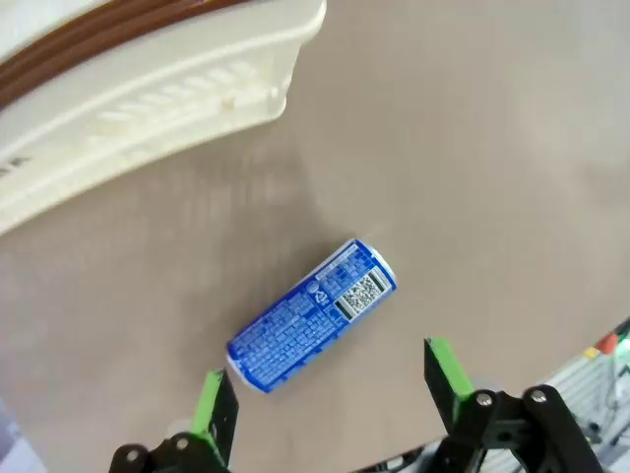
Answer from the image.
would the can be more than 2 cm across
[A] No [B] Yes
B
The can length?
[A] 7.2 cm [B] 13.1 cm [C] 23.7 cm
B
